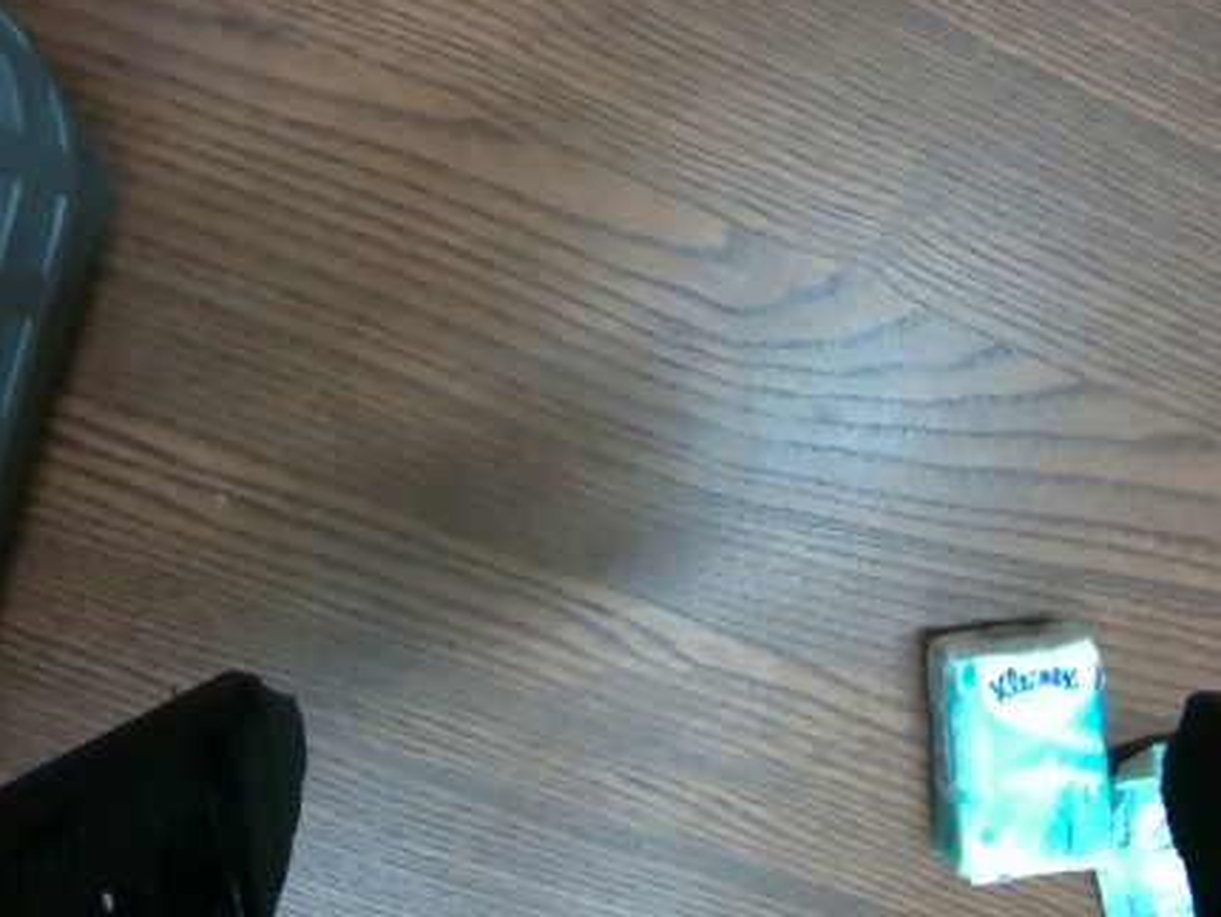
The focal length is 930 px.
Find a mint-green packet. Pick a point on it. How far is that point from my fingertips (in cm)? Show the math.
Where the fingertips would meet: at (717, 736), depth ≈ 9.5 cm
Mint-green packet: at (1015, 674), depth ≈ 28.6 cm
Forward = object depth − fingertip depth = 28.6 − 9.5 = 19.1 cm
Right of the fingertips ≈ 9.1 cm
Down from the fingertips ≈ 4.8 cm
Distance = √(forward² + right² + down²) = √(19.1² + 9.1² + 4.8²) = 21.7 cm
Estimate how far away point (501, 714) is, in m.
0.292
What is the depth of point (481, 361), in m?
0.285
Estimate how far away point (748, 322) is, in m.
0.296
